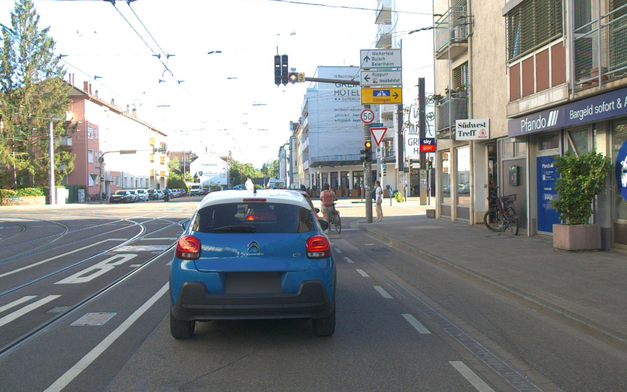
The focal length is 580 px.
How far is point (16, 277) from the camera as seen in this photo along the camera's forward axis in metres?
10.2

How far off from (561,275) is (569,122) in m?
4.43

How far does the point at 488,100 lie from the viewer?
17641mm

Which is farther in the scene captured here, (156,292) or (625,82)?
(625,82)

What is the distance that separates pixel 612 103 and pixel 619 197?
2212 mm

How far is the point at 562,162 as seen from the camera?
1171cm

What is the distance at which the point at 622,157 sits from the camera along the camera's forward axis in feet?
36.6

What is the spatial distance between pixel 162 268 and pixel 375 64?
1472 cm

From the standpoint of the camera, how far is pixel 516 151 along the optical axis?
1596 cm

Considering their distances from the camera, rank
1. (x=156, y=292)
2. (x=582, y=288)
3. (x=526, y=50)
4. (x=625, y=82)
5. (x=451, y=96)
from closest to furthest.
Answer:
(x=582, y=288)
(x=156, y=292)
(x=625, y=82)
(x=526, y=50)
(x=451, y=96)

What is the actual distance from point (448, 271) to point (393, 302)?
2.98 meters

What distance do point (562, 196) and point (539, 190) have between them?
3121mm

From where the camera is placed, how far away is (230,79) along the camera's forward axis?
75.6 ft

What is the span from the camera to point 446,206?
22407 mm

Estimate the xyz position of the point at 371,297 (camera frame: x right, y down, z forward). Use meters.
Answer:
(0.83, 1.38, 8.28)

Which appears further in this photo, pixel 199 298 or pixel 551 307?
pixel 551 307

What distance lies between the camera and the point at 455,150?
21088mm

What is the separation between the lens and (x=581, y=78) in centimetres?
1139

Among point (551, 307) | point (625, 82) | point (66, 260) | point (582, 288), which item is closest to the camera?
point (551, 307)

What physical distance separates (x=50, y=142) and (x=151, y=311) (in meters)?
59.6

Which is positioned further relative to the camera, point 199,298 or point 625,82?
point 625,82

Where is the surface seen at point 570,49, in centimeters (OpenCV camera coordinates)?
(524, -285, 1169)

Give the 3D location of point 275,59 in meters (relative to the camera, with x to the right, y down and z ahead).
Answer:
(-1.51, -5.15, 22.84)
